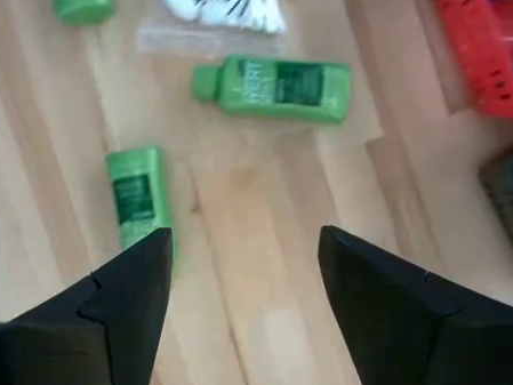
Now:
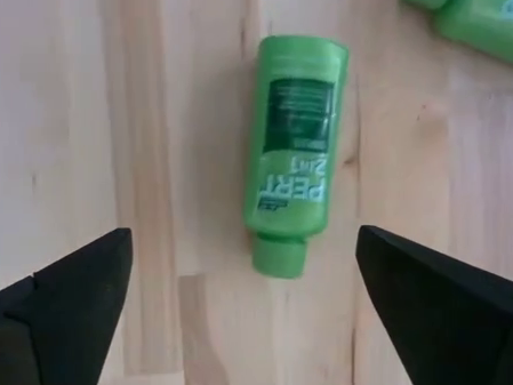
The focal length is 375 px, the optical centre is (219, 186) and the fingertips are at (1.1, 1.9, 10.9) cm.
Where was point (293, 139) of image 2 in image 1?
[132, 214]
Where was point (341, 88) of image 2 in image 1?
[160, 171]
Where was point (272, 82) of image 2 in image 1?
[113, 183]
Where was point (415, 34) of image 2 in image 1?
[216, 114]
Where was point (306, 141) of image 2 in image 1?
[140, 213]
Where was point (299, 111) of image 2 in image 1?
[131, 196]
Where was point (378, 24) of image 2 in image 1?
[190, 113]
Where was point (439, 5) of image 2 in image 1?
[213, 99]
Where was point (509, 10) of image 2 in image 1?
[248, 97]
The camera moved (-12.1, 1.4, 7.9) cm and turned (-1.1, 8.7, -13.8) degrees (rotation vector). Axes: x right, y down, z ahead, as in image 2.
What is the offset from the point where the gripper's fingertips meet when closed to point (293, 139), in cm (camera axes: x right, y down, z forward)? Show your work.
In image 1: (132, 214)
Lens distortion: small
Without the rotation = (132, 214) rotated by (1.1, -8.7, 13.8) degrees = (66, 178)
Disparity in x = 66 - 293 = -227 px
Pixels from centre = 66 - 219 = -153 px
Depth = (focal length * move right - pixels from centre * move ahead) / disparity = (375 * (-12.1) - (-153) * 7.9) / (-227) = (-4537.5 - (-1208.7)) / (-227) = -3328.8 / (-227) = 14.7 cm
Right of the camera = (x - centre x) * depth / focal length = (293 - 219) * 14.7 / 375 = 2.9 cm
Down from the camera = (y - centre y) * depth / focal length = (139 - 186) * 14.7 / 375 = -1.8 cm
From the fingertips = (right, down, depth) - fingertips = (2.9, -1.8, 14.7) - (1.1, 1.9, 10.9) = (1.8, -3.7, 3.8) cm
Between the fingers? no
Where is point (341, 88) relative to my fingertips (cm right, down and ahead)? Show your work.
In image 1: (160, 171)
Lens distortion: small
Without the rotation = (160, 171) rotated by (1.1, -8.7, 13.8) degrees = (107, 142)
Disparity in x = 107 - 341 = -234 px
Pixels from centre = 107 - 219 = -112 px
Depth = (focal length * move right - pixels from centre * move ahead) / disparity = (375 * (-12.1) - (-112) * 7.9) / (-234) = (-4537.5 - (-884.8)) / (-234) = -3652.7 / (-234) = 15.6 cm
Right of the camera = (x - centre x) * depth / focal length = (341 - 219) * 15.6 / 375 = 5.1 cm
Down from the camera = (y - centre y) * depth / focal length = (88 - 186) * 15.6 / 375 = -4.1 cm
From the fingertips = (right, down, depth) - fingertips = (5.1, -4.1, 15.6) - (1.1, 1.9, 10.9) = (4.0, -6.0, 4.7) cm
Between the fingers? no
